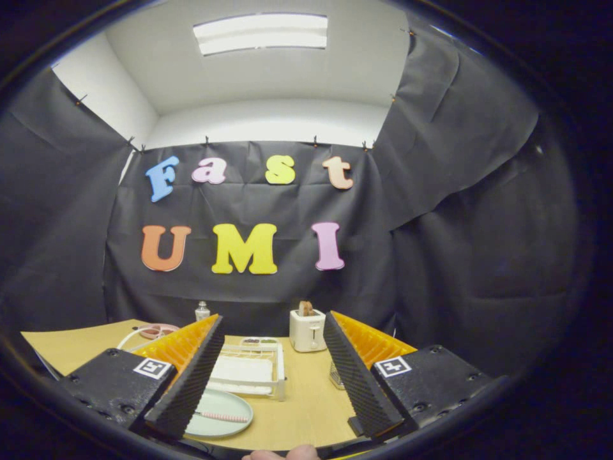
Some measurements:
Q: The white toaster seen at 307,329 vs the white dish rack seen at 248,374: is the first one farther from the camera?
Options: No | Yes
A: Yes
